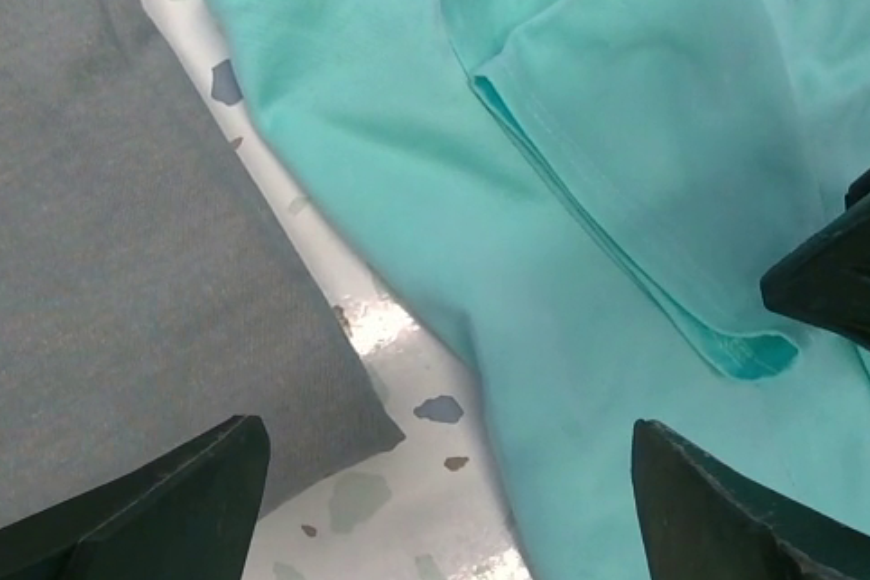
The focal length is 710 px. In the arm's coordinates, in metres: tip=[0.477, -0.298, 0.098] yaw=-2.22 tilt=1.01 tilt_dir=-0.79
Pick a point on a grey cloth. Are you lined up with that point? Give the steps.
Grey cloth: at (107, 295)
Where the gripper would land if it went straight down: (407, 432)
Error right in the picture ≈ -0.085 m
Error up in the picture ≈ 0.037 m
Picture right, in the arm's axes = (cos(yaw), sin(yaw)) = (cos(-2.22), sin(-2.22)) = (-0.605, -0.797)
Picture up, in the arm's axes = (-sin(yaw), cos(yaw)) = (0.797, -0.605)
Move = error right × picture right + error up × picture up = -0.085 × (-0.605, -0.797) + 0.037 × (0.797, -0.605) = (0.081, 0.045) m
New position = tip + move = (0.477, -0.298) + (0.081, 0.045) = (0.558, -0.253) m
Distance to move = √(0.081² + 0.045²) = 0.093 m
Lined up (within 0.02 m)? 0.093 ≥ 0.02, so no
